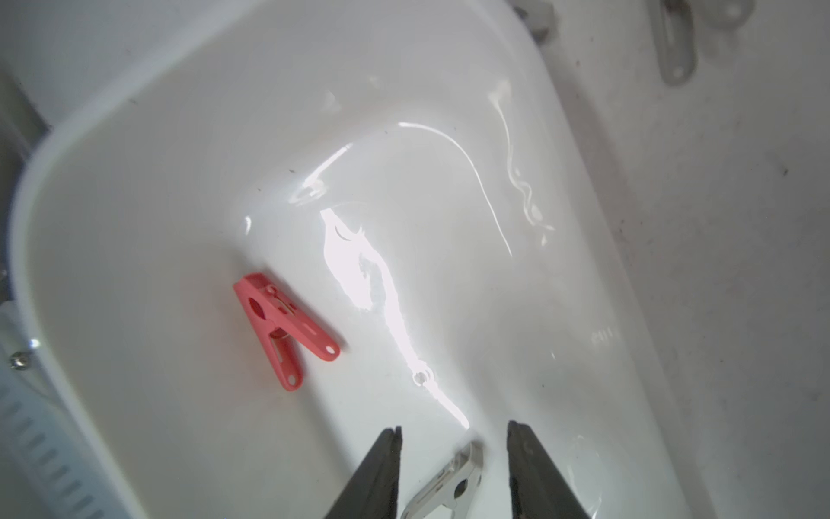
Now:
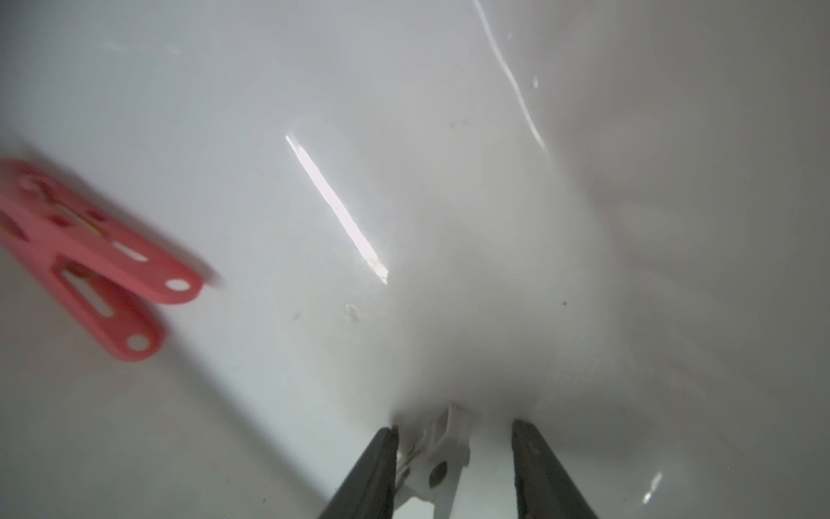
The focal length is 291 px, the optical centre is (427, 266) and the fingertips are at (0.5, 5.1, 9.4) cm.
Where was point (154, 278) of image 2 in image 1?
[321, 345]
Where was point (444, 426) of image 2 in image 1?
[467, 457]
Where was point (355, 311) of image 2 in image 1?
[423, 375]
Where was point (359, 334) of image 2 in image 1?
[422, 391]
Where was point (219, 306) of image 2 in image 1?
[346, 364]
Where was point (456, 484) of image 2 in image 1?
[472, 497]
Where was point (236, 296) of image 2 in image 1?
[357, 359]
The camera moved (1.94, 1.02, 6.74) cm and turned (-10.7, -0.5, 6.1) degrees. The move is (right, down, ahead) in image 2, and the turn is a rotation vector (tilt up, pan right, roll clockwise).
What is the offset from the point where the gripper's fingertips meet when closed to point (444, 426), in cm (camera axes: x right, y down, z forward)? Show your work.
Match in image 1: (467, 457)
Lens distortion: small, but non-square pixels can throw off triangulation
Estimated depth ≈ 9.5 cm
Right of the camera ≈ 0.5 cm
Down from the camera ≈ 4.9 cm
Offset = (right, down, depth) - fingertips = (0.5, 4.9, 9.5) - (0.5, 5.1, 9.4) = (0.0, -0.2, 0.1) cm
Would closing now pinch that exact spot? yes
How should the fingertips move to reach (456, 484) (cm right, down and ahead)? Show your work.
Match in image 1: (472, 497)
Lens distortion: small, but non-square pixels can throw off triangulation
Estimated depth ≈ 9.2 cm
Right of the camera ≈ 0.9 cm
Down from the camera ≈ 6.4 cm
Offset = (right, down, depth) - fingertips = (0.9, 6.4, 9.2) - (0.5, 5.1, 9.4) = (0.4, 1.3, -0.2) cm
Would closing now pinch that exact spot? maybe
